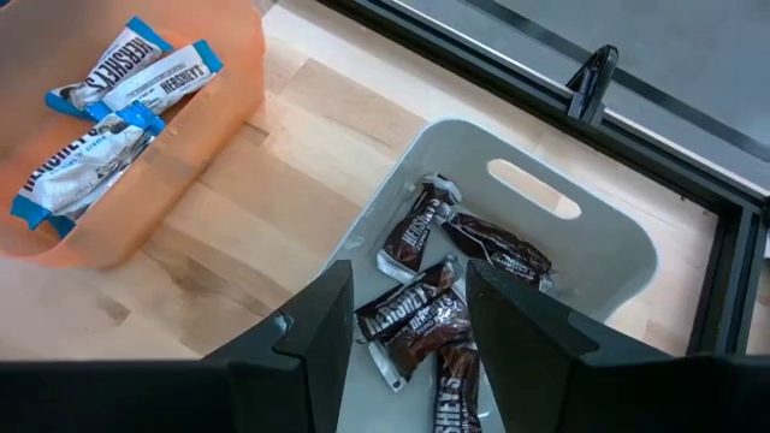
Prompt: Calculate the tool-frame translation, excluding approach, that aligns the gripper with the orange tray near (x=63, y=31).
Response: 21.6 centimetres to the left, then 7.8 centimetres up.

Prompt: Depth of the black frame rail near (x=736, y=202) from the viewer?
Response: 27.9 centimetres.

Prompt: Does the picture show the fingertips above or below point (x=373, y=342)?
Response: Above.

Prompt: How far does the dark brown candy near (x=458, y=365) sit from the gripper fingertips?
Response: 14.2 centimetres.

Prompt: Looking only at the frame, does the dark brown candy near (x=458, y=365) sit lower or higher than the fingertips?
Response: Lower.

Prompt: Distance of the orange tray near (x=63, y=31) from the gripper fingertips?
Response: 29.1 centimetres.

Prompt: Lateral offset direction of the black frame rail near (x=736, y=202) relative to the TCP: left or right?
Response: Right.

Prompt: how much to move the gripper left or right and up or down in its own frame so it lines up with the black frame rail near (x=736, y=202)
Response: 24.4 centimetres to the right, then 3.5 centimetres down.

